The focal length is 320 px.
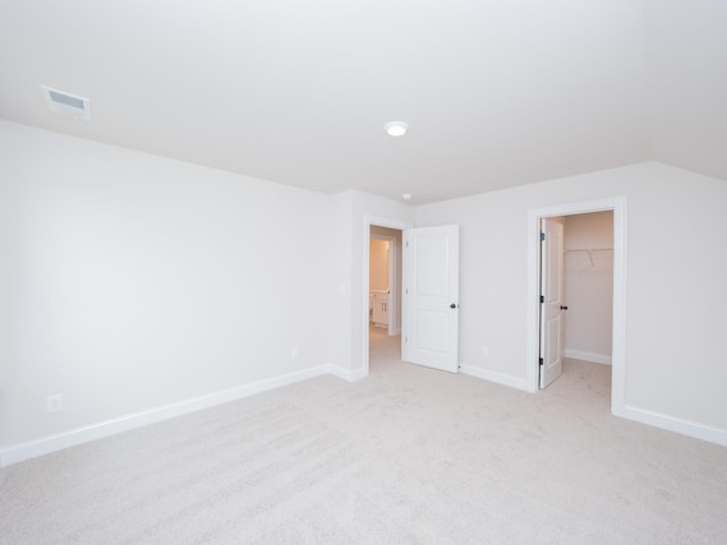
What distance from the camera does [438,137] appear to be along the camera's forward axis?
2.40m

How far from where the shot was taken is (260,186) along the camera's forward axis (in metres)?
3.69

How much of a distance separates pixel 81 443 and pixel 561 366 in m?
5.17

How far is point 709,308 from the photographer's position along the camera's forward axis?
2533 mm

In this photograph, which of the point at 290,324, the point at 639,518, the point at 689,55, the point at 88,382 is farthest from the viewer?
the point at 290,324

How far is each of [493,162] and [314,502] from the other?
9.79 ft

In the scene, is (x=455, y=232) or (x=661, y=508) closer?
(x=661, y=508)

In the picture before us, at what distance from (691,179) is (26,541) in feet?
16.6

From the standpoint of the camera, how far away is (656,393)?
9.11ft

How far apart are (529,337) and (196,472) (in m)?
3.40

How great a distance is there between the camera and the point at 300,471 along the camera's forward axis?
7.34 ft

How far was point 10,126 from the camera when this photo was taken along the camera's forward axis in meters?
2.41

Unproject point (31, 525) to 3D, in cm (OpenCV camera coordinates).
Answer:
(-177, 136, 183)

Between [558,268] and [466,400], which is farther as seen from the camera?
[558,268]

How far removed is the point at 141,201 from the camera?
9.67ft

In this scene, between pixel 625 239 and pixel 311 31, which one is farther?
pixel 625 239

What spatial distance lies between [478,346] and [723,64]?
3441 mm

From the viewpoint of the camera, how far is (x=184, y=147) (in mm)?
2786

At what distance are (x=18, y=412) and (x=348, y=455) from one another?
7.85 feet

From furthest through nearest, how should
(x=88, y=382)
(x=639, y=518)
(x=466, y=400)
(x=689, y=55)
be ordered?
(x=466, y=400) → (x=88, y=382) → (x=639, y=518) → (x=689, y=55)

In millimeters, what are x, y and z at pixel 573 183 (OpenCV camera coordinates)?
(2226, -946, 3303)

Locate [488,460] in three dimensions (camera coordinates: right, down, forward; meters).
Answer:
(0.92, 1.37, 2.31)

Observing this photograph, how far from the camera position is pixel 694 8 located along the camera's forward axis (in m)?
1.02
